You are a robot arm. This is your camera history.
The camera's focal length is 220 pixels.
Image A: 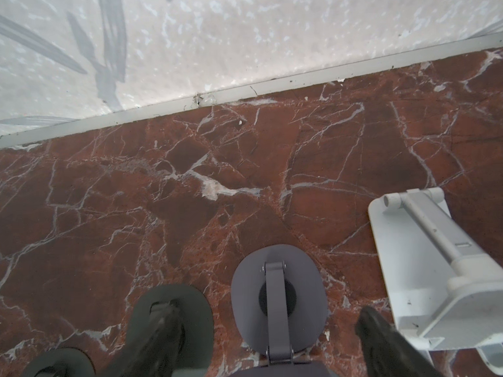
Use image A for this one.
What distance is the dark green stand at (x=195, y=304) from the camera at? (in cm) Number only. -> 20.6
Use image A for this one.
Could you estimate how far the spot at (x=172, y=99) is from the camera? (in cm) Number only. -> 31.1
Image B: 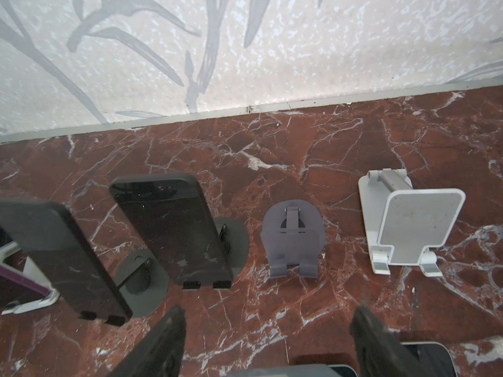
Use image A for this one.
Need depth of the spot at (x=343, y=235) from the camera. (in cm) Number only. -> 20.0
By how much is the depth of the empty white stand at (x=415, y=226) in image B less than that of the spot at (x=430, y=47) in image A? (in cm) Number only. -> 4.7
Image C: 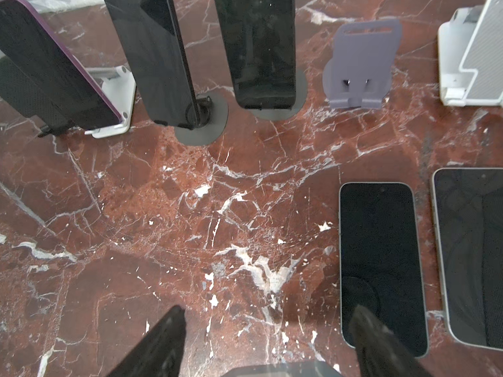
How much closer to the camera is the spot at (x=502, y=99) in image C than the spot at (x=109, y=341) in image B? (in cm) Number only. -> 7.8
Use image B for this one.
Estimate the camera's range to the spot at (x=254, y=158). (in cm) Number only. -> 35.9
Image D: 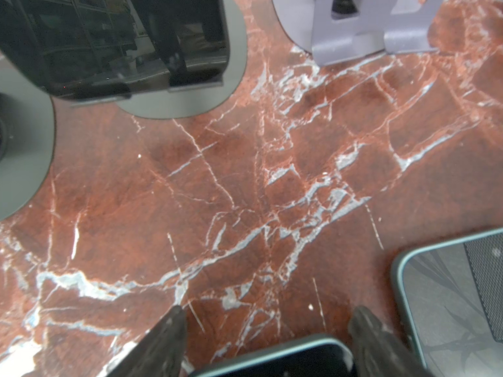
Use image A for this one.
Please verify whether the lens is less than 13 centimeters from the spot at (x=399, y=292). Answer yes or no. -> No.
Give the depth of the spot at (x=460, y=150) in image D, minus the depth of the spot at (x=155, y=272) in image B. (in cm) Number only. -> -20.7
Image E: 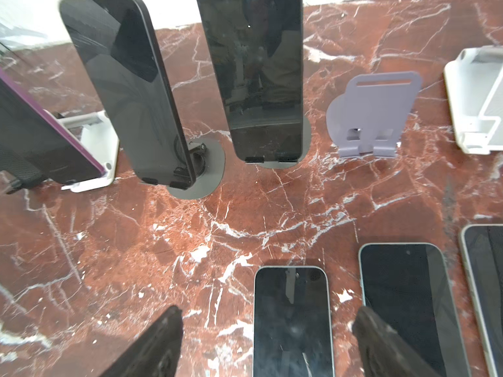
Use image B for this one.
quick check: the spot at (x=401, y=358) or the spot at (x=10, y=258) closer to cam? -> spot at (x=401, y=358)
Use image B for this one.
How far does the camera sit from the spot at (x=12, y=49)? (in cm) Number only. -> 37.7
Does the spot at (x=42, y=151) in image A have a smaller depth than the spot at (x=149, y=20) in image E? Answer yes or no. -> No.
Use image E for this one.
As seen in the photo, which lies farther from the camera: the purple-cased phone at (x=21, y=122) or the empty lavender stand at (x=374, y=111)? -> purple-cased phone
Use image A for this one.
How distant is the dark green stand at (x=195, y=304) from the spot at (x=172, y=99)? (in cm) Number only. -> 24.4
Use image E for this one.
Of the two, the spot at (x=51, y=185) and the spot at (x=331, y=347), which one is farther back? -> spot at (x=51, y=185)
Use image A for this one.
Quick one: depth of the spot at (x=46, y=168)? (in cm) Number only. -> 28.9
